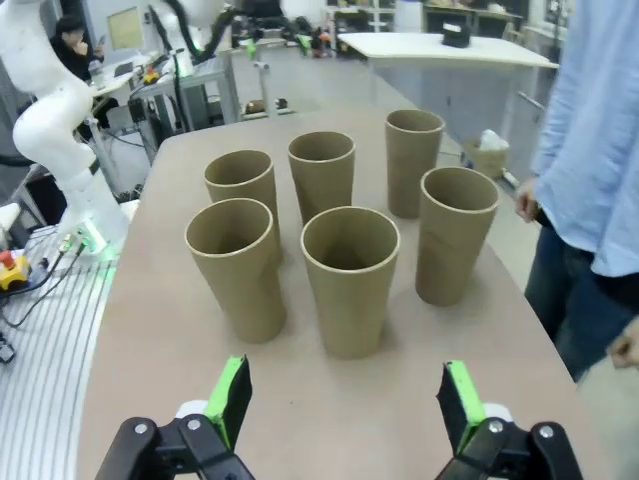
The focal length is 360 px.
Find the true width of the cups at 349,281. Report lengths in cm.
7.1 centimetres

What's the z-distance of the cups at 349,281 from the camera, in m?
0.285 metres

